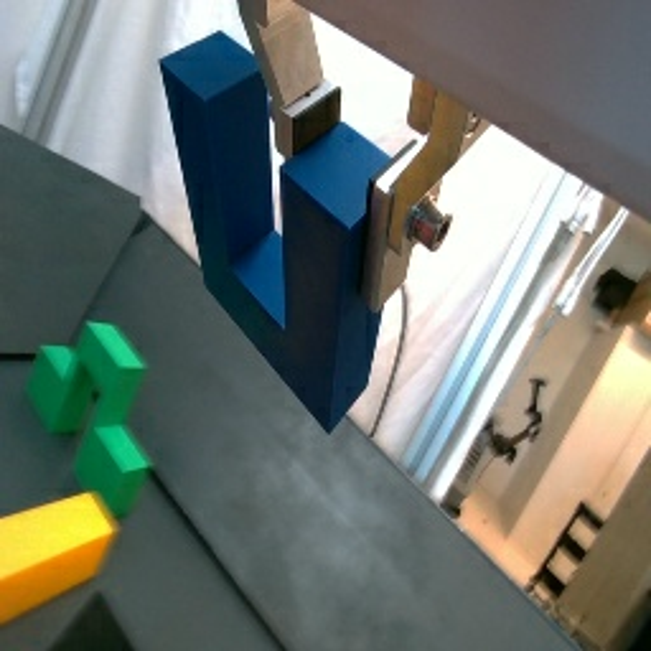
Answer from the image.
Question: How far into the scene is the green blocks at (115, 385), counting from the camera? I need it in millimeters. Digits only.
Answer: 384

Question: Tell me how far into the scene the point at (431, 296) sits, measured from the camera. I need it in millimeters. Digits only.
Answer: 571

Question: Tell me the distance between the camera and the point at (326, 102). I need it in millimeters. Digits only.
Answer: 132

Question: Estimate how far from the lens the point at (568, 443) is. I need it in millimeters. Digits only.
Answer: 3871

